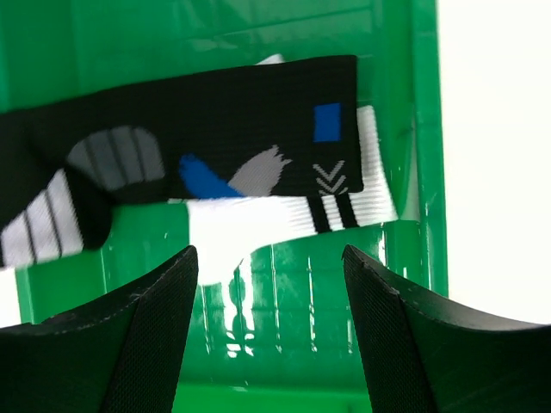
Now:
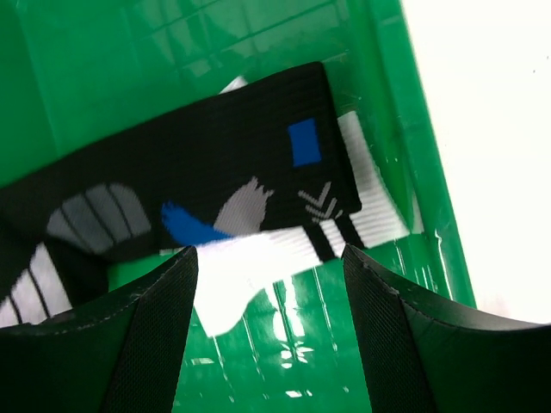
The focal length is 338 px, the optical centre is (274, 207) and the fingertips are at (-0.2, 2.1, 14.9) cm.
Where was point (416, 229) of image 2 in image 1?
[405, 216]
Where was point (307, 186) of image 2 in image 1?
[322, 161]
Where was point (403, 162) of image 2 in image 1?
[406, 155]
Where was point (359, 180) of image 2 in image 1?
[364, 166]
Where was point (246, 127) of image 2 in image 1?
[278, 99]
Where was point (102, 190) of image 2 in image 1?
[126, 132]
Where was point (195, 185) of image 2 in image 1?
[219, 142]
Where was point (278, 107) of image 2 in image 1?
[311, 87]
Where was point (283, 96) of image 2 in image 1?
[317, 79]
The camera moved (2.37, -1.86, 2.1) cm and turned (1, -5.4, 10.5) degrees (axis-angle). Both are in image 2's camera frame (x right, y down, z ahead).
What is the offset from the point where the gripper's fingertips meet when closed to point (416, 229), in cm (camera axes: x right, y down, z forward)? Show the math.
Match in image 1: (405, 216)
Lens distortion: small
Corrected for the turn = (405, 216) rotated by (-1, 5.4, -10.5) degrees = (443, 194)
Parallax in y = 194 - 229 = -35 px
Pixels from centre = 194 - 207 = -13 px
Depth = (focal length * move down - pixels from centre * move ahead) / parallax = (338 * (-1.86) - (-13) * 2.1) / (-35) = (-628.68 - (-27.3)) / (-35) = -601.38 / (-35) = 17.2 cm
Right of the camera = (x - centre x) * depth / focal length = (416 - 274) * 17.2 / 338 = 7.2 cm
Down from the camera = (y - centre y) * depth / focal length = (229 - 207) * 17.2 / 338 = 1.1 cm
From the fingertips = (right, down, depth) - fingertips = (7.2, 1.1, 17.2) - (-0.2, 2.1, 14.9) = (7.4, -1.0, 2.3) cm
Is that point where the fingertips would close? no
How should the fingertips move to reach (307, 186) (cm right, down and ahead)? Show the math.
Match in image 1: (322, 161)
Lens distortion: small
Corrected for the turn = (322, 161) rotated by (-1, 5.4, -10.5) degrees = (346, 155)
Parallax in x = 346 - 307 = 39 px
Pixels from centre = 346 - 274 = 72 px
Depth = (focal length * move right - pixels from centre * move ahead) / parallax = (338 * 2.37 - 72 * 2.1) / 39 = (801.06 - 151.2) / 39 = 649.86 / 39 = 16.7 cm
Right of the camera = (x - centre x) * depth / focal length = (307 - 274) * 16.7 / 338 = 1.6 cm
Down from the camera = (y - centre y) * depth / focal length = (186 - 207) * 16.7 / 338 = -1.0 cm
From the fingertips = (right, down, depth) - fingertips = (1.6, -1.0, 16.7) - (-0.2, 2.1, 14.9) = (1.8, -3.1, 1.8) cm
Is that point where the fingertips would close? no
